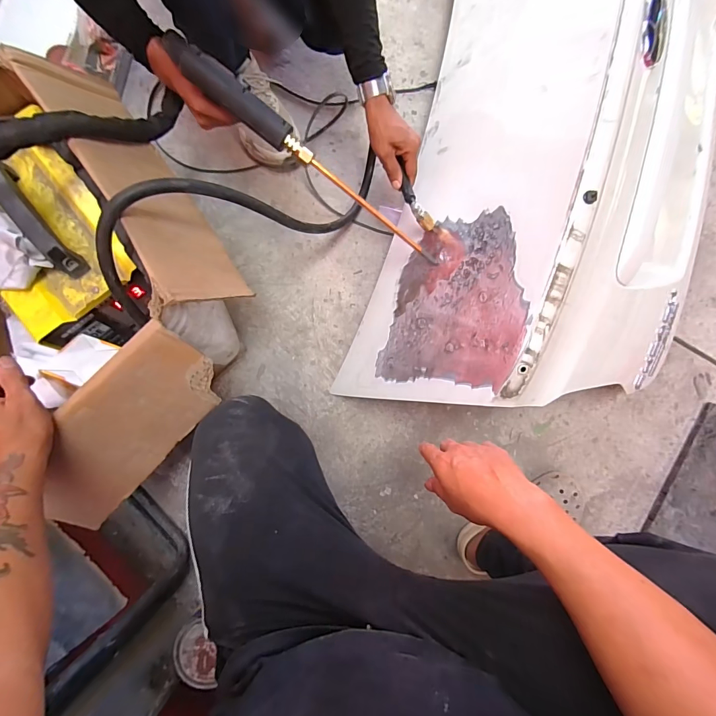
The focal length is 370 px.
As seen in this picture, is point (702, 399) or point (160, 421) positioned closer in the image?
point (160, 421)

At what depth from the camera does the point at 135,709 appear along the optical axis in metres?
0.493

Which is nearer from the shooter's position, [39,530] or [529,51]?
[39,530]

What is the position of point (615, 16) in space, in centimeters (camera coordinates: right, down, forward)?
(33.4, -44.3, 47.9)

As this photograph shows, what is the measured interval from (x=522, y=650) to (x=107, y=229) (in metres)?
0.652

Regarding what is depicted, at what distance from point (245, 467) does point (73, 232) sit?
0.441 metres

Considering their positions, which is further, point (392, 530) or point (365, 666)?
point (392, 530)

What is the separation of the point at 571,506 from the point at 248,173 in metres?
0.904

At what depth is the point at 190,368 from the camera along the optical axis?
0.496 m

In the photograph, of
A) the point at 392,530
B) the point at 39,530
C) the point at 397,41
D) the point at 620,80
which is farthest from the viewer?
the point at 397,41

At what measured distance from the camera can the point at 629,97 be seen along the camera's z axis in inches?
18.65

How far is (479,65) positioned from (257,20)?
0.442m

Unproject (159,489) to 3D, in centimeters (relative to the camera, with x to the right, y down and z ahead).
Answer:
(-37.7, 24.9, 70.3)

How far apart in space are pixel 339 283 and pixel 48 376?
498mm

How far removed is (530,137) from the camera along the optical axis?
53.3cm

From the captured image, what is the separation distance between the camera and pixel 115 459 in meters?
0.499

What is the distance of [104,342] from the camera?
573mm

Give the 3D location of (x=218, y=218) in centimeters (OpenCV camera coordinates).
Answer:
(-29.1, -29.1, 77.4)

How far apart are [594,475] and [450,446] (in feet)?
1.530

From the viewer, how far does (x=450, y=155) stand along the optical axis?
63.3 centimetres

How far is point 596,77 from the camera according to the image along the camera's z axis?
1.567ft

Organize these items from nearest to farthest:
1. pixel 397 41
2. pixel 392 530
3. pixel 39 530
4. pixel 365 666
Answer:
pixel 365 666 < pixel 39 530 < pixel 392 530 < pixel 397 41

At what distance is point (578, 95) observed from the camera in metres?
0.493
